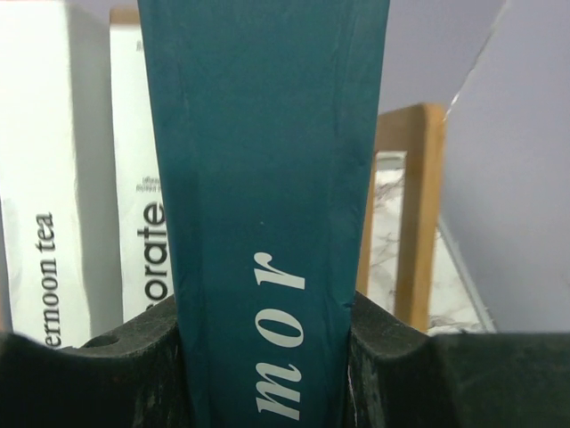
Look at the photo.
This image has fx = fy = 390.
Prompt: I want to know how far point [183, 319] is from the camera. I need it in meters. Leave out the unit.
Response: 0.084

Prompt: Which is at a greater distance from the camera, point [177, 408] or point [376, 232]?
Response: point [376, 232]

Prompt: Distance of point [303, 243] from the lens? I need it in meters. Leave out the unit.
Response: 0.079

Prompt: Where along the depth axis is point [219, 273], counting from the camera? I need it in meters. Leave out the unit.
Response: 0.081

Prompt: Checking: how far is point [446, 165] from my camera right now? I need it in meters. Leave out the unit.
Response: 0.522

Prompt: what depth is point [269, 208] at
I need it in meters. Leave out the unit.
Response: 0.076

